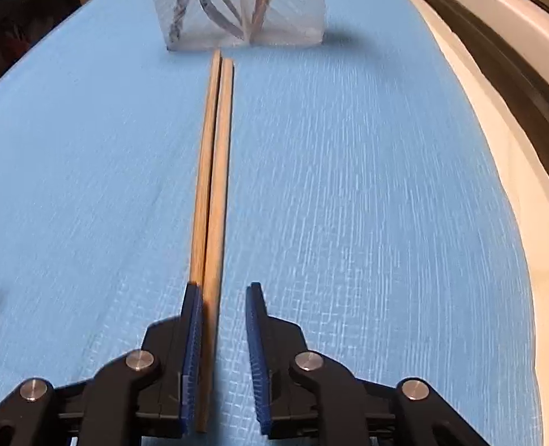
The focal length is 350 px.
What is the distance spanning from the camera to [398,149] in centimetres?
18.2

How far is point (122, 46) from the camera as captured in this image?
0.29m

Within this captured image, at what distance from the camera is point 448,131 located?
0.633 ft

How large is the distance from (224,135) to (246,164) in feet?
0.09

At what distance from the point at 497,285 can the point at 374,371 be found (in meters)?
0.07

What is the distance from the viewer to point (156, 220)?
0.515ft

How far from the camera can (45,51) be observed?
0.32 metres

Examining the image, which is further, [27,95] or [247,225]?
[27,95]

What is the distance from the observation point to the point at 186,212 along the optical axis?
15.9 centimetres

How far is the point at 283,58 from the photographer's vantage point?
25.0 cm

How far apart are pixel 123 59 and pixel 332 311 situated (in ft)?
0.91

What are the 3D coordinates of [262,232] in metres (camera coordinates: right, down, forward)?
(-0.005, 0.004, 0.152)

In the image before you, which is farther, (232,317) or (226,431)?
(232,317)

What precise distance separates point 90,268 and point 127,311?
31 mm

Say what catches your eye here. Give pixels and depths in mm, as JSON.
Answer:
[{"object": "blue cloth", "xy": [364, 181], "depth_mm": 168}]

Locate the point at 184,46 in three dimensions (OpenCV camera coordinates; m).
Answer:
(-0.075, -0.156, 0.270)

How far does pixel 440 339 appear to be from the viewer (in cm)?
11.9

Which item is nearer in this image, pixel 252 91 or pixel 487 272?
pixel 487 272
